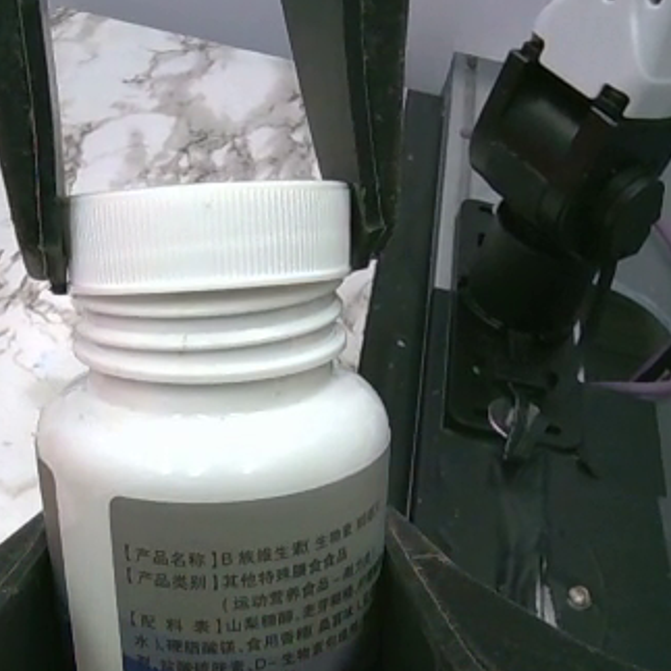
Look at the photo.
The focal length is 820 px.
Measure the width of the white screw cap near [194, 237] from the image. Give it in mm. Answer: Best guess: 12 mm.
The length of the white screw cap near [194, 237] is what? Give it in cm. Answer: Estimated 3.4 cm.
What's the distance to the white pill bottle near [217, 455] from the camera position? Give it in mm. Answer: Around 96 mm.
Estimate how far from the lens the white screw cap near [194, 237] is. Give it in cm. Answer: Roughly 9.0 cm.
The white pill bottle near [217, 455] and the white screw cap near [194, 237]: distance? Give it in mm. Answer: Straight line: 25 mm.
